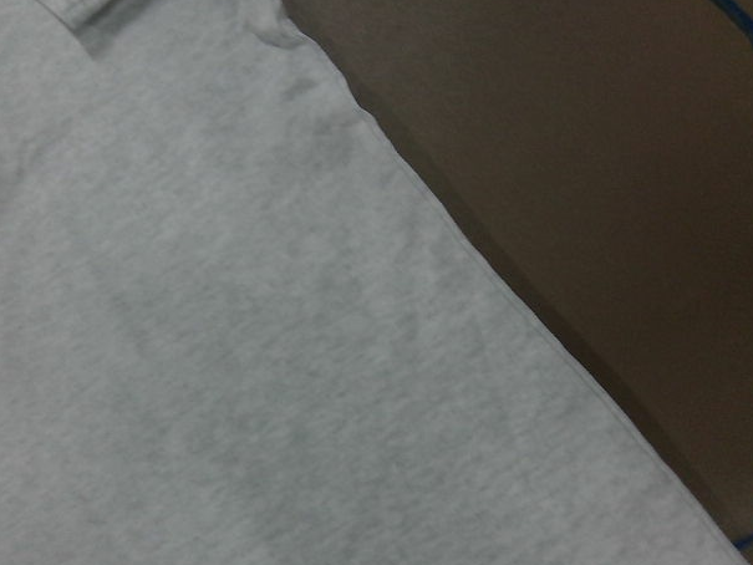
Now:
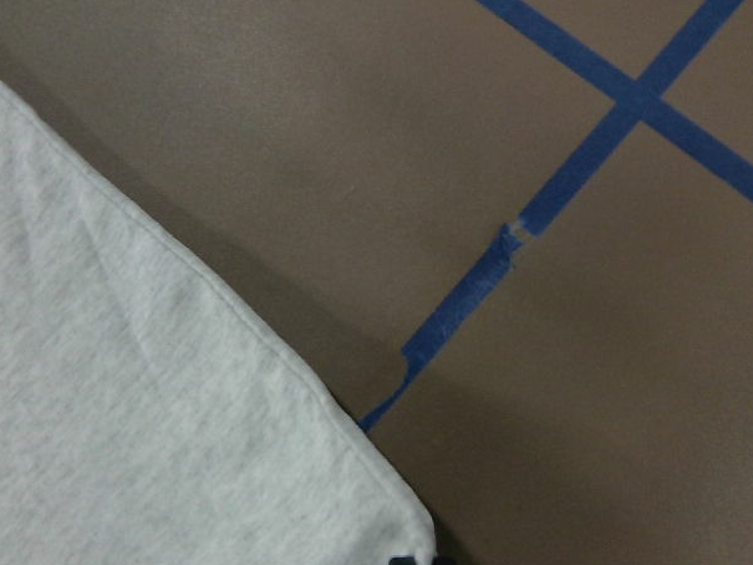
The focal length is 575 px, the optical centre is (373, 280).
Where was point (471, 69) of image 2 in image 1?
out of view
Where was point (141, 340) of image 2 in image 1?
[518, 435]
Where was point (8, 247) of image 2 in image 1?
[398, 321]
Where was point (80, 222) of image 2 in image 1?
[471, 314]
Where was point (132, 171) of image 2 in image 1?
[522, 277]
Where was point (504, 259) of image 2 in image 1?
out of view
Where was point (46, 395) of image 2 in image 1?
[422, 462]
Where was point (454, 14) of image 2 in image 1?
out of view
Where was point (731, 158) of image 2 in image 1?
out of view
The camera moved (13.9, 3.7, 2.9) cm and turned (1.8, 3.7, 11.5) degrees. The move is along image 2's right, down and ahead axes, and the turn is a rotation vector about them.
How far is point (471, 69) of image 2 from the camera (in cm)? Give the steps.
In image 1: out of view, so can't triangulate
Depth by eye ≈ 20.7 cm
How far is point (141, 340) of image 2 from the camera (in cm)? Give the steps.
In image 1: (518, 435)
Lens distortion: small
With the camera's turn undone = (518, 435) rotated by (-1.8, -3.7, -11.5) degrees = (510, 424)
Disparity in x = 510 - 141 = 369 px
Pixels from centre = 510 - 373 = 137 px
Depth = (focal length × move right - pixels from centre × move ahead) / disparity = (575 × 13.9 - 137 × 2.9) / 369 = (7992.5 - 397.3) / 369 = 7595.2 / 369 = 20.6 cm
